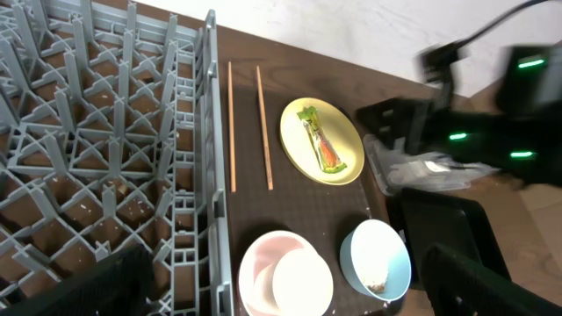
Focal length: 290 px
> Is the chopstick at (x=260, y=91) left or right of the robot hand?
left
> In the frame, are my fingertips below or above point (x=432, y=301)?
above
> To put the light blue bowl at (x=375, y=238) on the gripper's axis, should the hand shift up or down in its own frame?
down
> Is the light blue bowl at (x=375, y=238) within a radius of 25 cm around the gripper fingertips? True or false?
false
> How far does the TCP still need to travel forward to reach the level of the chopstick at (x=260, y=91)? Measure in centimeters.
44.5
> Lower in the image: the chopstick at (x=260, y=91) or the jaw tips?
the jaw tips
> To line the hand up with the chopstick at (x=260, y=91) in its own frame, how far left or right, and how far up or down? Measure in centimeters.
left 4.2 / down 4.6
